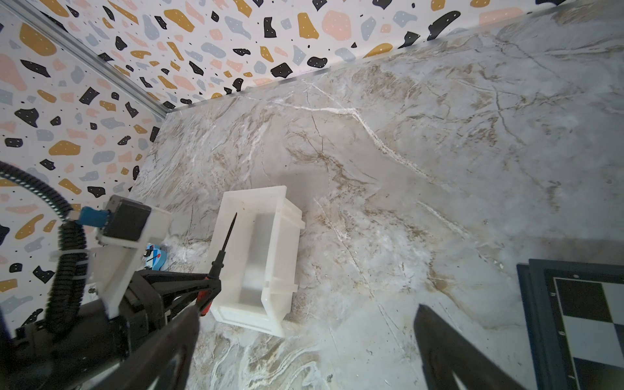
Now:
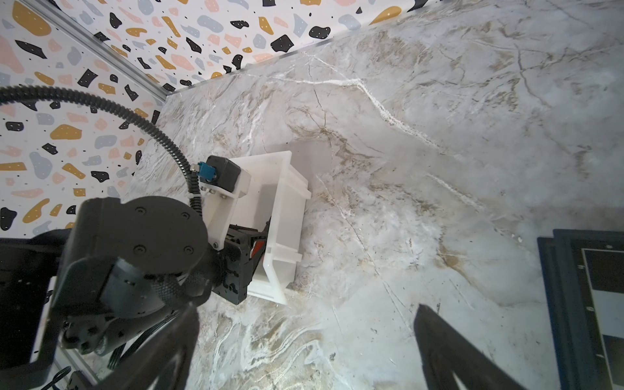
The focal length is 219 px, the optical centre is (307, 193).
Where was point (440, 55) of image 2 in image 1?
[428, 91]
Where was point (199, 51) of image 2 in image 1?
[201, 73]
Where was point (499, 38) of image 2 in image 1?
[479, 80]
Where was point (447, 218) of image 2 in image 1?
[436, 244]
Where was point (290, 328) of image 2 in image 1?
[288, 350]
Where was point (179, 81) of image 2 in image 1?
[180, 99]
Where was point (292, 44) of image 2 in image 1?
[291, 71]
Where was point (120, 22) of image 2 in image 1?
[125, 45]
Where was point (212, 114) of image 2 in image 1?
[212, 134]
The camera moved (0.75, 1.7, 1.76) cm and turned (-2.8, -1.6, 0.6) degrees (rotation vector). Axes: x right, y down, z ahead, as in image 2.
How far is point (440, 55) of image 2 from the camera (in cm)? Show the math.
Match in image 1: (428, 91)
Lens distortion: small, but non-square pixels can throw off triangulation
Depth ≈ 32.0 cm
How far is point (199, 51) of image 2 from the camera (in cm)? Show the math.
Match in image 1: (201, 73)
Lens distortion: small, but non-square pixels can throw off triangulation
Depth ≈ 59.6 cm
